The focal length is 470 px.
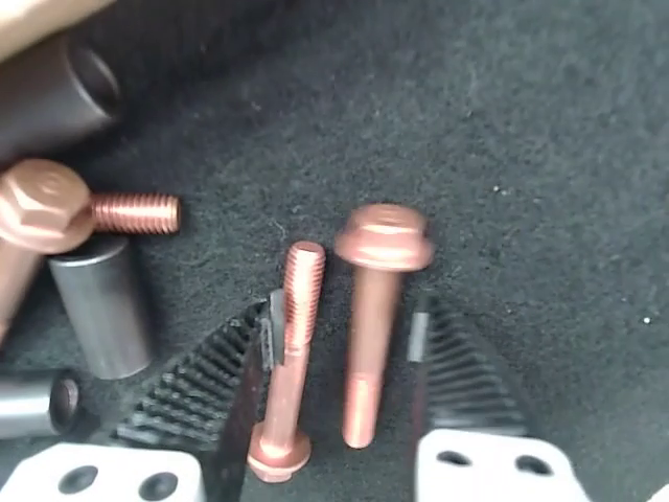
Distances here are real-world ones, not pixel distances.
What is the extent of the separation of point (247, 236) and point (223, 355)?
3.5 centimetres

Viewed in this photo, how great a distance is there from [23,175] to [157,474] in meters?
0.07

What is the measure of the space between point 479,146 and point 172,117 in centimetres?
7.4

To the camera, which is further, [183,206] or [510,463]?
[183,206]

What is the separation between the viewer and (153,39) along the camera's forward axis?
0.11 meters

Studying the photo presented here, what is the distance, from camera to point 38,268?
0.419 feet

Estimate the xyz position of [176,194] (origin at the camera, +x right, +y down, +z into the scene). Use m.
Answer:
(-0.038, -0.013, 0.121)

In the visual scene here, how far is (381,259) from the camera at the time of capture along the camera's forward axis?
0.374 ft

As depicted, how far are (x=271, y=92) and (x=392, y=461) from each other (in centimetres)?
12.2

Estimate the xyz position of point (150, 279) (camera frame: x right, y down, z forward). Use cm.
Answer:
(-4.8, 1.0, 13.1)

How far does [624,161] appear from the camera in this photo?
0.387 feet

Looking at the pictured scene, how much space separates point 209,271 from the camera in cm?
13.0

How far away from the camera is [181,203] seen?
4.81 inches

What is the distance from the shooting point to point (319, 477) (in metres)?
0.16

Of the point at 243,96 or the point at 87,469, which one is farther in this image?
the point at 243,96

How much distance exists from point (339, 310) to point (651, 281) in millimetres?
86

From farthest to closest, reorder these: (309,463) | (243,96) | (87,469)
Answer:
(309,463)
(243,96)
(87,469)

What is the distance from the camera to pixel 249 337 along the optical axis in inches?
4.34

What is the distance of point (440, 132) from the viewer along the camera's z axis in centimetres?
11.5

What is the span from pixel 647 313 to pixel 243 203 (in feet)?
0.39

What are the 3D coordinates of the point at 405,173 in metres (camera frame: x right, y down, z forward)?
(0.020, -0.018, 0.119)

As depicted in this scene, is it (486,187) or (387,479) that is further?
(387,479)

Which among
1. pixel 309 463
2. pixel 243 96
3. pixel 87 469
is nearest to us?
pixel 87 469
